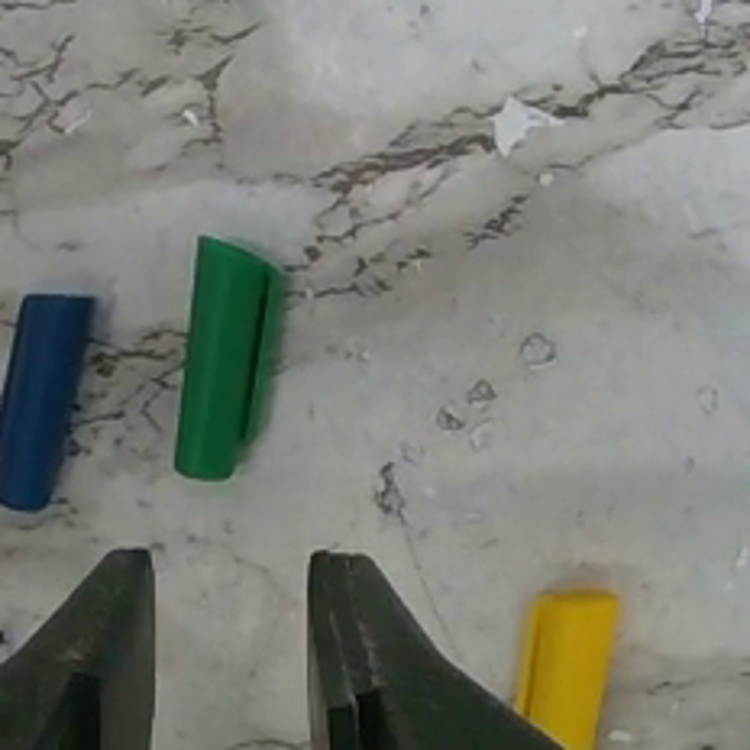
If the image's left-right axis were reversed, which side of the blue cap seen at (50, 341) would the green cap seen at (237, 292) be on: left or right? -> left
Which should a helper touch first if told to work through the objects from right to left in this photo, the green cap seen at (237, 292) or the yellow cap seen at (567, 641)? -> the yellow cap
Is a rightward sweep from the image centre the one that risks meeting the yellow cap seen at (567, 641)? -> yes
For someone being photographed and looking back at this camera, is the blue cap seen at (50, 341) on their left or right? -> right
